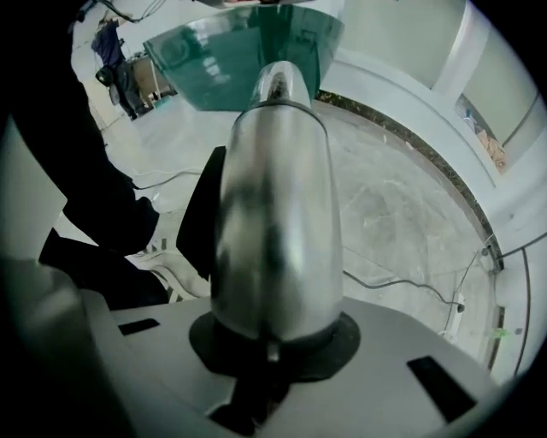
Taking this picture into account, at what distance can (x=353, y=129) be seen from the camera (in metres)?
0.60

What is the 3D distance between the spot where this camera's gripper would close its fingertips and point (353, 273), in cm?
27.8

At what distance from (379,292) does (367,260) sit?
3.59 inches

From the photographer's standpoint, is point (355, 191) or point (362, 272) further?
point (355, 191)

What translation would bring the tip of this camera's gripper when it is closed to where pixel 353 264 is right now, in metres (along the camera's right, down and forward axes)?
(0.204, 0.063, 0.184)

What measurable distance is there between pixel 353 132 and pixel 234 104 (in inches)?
27.69

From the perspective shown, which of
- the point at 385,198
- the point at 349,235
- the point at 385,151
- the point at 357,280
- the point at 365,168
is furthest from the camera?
the point at 385,151

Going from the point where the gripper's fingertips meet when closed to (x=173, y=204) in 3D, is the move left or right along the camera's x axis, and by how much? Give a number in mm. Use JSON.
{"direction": "left", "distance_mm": 319}

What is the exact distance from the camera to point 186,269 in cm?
26.6

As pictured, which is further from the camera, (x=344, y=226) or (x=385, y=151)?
(x=385, y=151)

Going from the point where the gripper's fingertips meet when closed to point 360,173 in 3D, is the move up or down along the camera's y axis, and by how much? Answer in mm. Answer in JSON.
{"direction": "up", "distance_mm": 233}

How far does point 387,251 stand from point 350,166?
0.34m

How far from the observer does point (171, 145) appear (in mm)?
479

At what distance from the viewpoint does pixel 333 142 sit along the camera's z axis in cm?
51.7

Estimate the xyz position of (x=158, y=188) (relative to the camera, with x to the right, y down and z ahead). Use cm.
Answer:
(-43.0, -11.3, 36.8)

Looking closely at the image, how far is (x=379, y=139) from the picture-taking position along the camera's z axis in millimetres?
590

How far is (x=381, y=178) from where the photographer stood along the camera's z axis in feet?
1.42

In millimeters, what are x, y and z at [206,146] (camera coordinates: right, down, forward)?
(-294, -306, 461)

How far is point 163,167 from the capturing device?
41.5cm

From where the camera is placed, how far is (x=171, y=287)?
0.24 m

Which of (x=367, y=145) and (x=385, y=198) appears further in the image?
(x=367, y=145)

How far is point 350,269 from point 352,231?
0.11 metres

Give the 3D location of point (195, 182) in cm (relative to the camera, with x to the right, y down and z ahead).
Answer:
(-26.8, -12.2, 37.8)

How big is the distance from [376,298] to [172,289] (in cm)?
51.0

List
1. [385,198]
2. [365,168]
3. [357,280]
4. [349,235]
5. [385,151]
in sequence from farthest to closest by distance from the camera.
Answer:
[385,151]
[365,168]
[385,198]
[349,235]
[357,280]

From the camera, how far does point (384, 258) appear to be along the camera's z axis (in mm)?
295

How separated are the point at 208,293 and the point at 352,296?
1.109ft
